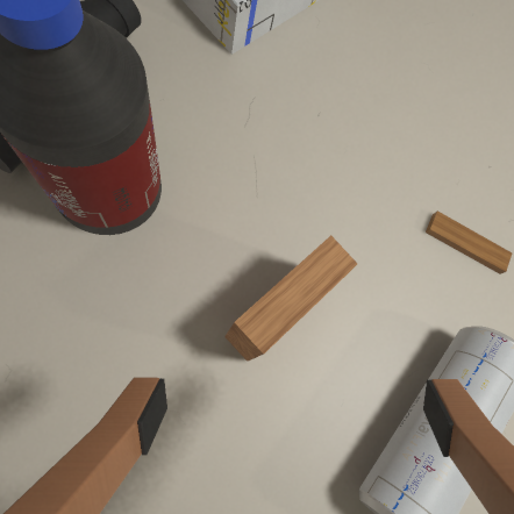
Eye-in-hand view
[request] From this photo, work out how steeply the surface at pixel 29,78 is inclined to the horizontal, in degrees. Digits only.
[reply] 56
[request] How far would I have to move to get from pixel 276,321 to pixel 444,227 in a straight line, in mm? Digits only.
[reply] 175
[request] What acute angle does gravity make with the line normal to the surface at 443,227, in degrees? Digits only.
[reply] 0
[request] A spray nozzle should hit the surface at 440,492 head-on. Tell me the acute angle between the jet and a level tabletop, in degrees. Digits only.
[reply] 89
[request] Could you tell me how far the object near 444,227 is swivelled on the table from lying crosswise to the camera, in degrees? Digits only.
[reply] 27
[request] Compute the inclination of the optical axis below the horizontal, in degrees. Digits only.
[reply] 72
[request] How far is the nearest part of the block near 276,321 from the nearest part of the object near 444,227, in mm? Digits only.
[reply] 95
